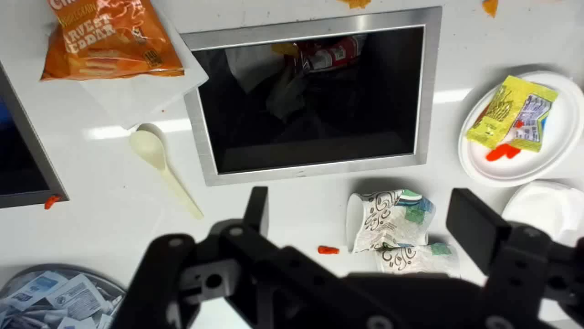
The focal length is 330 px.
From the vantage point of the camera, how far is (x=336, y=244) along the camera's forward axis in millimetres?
497

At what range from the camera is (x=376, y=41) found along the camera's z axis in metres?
0.370

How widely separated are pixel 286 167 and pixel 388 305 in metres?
0.350

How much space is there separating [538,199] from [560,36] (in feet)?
0.693

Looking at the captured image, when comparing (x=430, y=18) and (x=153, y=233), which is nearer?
(x=430, y=18)

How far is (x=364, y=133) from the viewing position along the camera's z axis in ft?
1.441

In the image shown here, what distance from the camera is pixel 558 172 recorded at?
45.2 cm

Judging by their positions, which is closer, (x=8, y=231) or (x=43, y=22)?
(x=43, y=22)

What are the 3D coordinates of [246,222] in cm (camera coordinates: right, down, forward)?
(-1.8, 2.1, 12.4)

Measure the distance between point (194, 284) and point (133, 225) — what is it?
403mm

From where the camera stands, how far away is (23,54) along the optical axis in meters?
0.354

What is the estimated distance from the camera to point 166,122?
0.396 m

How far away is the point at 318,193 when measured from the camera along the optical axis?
0.454 meters

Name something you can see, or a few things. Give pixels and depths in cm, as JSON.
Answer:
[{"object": "crinkled orange foil snack bag", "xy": [114, 43], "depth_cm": 30.8}]

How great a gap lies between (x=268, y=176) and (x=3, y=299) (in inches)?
15.21

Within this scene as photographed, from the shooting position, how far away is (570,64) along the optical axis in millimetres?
385

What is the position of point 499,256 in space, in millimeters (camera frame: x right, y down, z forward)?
(59, 26, 96)

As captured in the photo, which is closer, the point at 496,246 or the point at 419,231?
the point at 496,246
